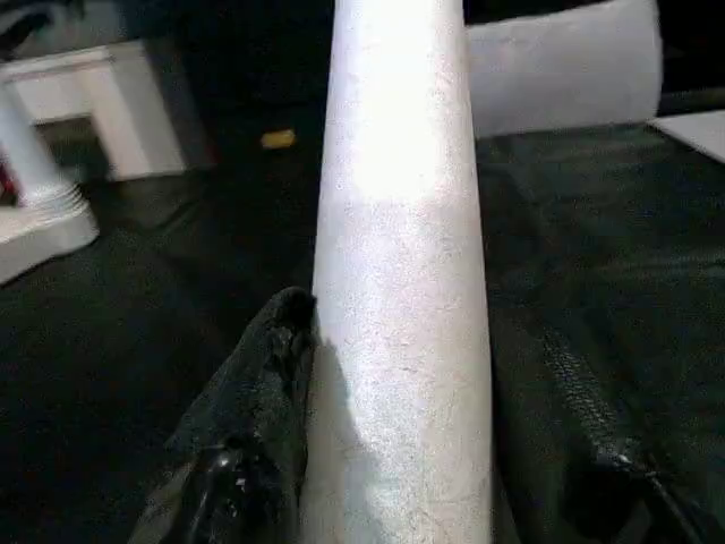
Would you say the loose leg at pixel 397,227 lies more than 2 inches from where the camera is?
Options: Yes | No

Yes

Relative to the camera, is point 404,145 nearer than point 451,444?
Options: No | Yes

No

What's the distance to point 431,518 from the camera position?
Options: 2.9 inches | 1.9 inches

2.9 inches

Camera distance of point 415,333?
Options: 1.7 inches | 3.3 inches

3.3 inches

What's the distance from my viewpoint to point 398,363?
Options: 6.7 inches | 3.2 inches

3.2 inches

